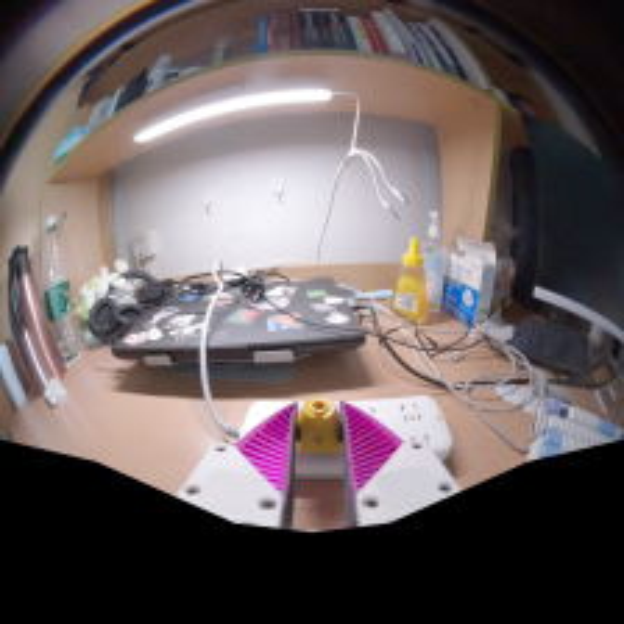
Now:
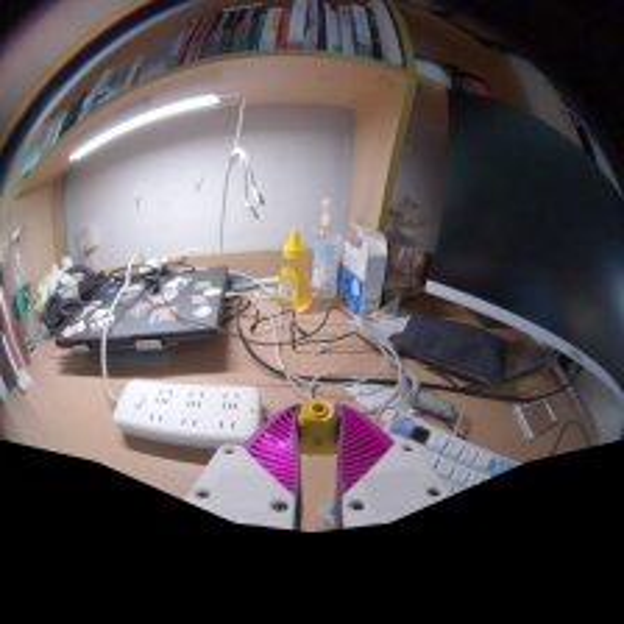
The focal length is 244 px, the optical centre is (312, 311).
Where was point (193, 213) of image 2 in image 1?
[275, 224]
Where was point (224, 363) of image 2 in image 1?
[366, 376]
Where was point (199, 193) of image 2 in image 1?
[281, 204]
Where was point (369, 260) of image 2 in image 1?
[483, 270]
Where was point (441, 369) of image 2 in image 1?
[549, 366]
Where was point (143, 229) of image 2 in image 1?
[215, 239]
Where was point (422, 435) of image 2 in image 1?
[564, 412]
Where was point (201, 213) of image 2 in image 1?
[284, 225]
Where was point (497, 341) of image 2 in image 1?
[582, 338]
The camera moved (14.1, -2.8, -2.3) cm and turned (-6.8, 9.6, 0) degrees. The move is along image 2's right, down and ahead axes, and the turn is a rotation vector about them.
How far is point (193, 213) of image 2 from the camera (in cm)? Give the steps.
Same point in image 1: (275, 224)
Lens distortion: too large to triangulate
Estimated depth ≈ 61.6 cm
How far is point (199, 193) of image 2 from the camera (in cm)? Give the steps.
Same point in image 1: (281, 204)
Lens distortion: too large to triangulate
Estimated depth ≈ 59.1 cm
